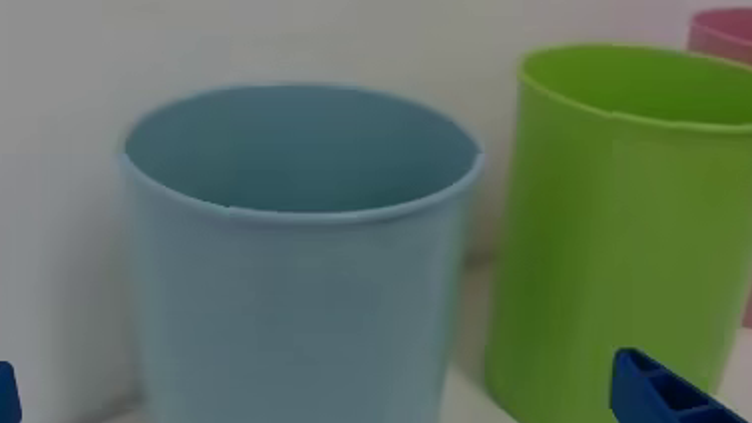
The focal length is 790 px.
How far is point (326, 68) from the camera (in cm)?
50.3
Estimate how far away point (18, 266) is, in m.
0.431
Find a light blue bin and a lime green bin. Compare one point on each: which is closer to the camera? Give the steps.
Light blue bin: at (298, 344), depth ~ 31.1 cm
Lime green bin: at (635, 244), depth ~ 42.5 cm
Depths: 31.1 < 42.5
Closer to the camera: light blue bin
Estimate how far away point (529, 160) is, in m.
0.457
